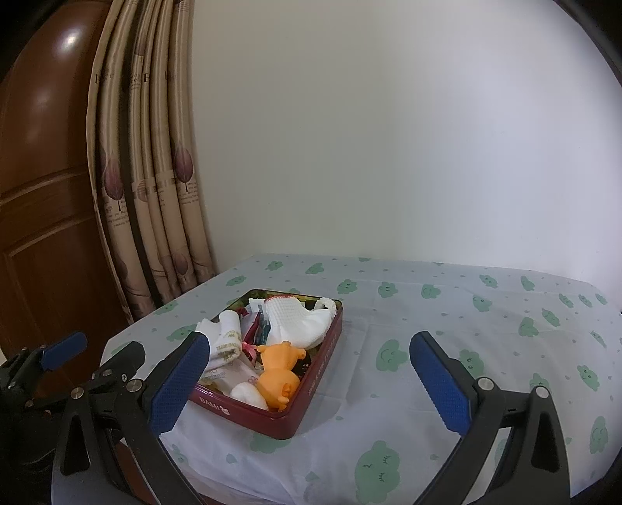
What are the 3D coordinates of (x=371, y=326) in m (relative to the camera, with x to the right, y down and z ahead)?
(0.105, 0.107, 0.393)

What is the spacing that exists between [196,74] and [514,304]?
4.188ft

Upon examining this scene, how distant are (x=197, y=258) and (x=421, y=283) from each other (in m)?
0.80

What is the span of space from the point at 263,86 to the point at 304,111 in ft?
0.60

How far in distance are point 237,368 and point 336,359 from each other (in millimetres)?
140

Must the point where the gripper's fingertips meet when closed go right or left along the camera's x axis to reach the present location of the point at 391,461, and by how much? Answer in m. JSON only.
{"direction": "right", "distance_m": 0.078}

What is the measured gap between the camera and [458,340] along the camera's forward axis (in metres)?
0.32

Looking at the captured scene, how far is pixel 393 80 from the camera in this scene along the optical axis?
0.46 m

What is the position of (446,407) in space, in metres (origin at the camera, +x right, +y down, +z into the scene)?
(0.051, 0.053, 0.067)

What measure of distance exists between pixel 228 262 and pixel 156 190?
1.325 ft

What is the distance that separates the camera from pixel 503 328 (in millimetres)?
314

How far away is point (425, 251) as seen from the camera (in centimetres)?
60.5

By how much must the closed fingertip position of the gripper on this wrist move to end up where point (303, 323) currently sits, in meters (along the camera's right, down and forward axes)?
(-0.009, 0.042, 0.180)

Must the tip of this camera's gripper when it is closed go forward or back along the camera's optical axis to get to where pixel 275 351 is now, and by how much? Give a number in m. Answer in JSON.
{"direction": "forward", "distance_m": 0.123}

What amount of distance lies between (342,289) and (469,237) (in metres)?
0.38

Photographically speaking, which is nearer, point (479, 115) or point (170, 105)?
point (479, 115)

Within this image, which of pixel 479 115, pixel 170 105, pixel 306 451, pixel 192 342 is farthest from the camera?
pixel 170 105

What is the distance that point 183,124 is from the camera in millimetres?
715

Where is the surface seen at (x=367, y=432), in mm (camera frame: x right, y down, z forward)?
(61, 177, 203)

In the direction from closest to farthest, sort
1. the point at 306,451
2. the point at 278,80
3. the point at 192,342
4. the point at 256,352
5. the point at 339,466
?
1. the point at 192,342
2. the point at 339,466
3. the point at 306,451
4. the point at 256,352
5. the point at 278,80

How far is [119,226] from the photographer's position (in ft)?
1.89

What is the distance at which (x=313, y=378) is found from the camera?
25.2 centimetres

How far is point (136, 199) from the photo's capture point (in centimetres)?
62.7

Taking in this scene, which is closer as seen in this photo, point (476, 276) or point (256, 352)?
point (256, 352)

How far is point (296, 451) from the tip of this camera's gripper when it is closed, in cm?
16.1

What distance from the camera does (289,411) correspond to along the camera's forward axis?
19.4cm

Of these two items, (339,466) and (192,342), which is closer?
(192,342)
